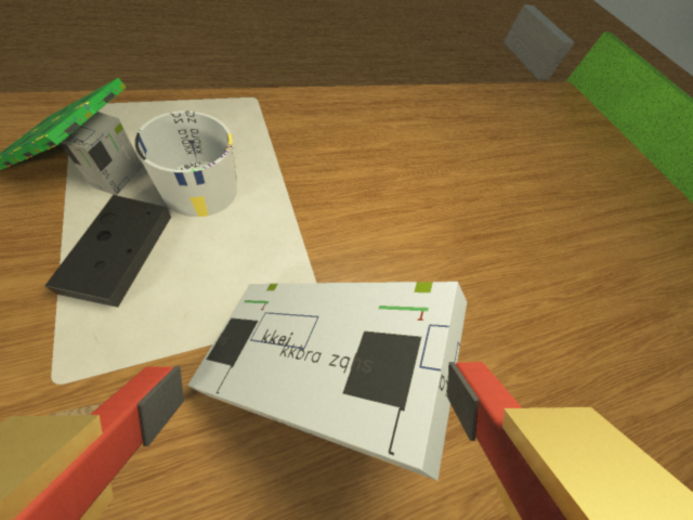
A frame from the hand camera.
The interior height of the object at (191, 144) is 7.8 cm.
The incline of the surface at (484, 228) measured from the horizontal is 0 degrees.
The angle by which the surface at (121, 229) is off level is 0 degrees.
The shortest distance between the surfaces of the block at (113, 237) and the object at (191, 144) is 0.8 cm.
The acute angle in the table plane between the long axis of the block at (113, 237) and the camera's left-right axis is 80 degrees.
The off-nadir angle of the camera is 32 degrees.
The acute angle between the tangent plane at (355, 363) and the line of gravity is 48 degrees.
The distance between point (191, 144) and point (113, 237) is 16.1 cm.
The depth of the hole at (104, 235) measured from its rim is 0.7 cm.
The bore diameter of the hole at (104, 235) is 1.5 cm.
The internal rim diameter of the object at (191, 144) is 9.8 cm.
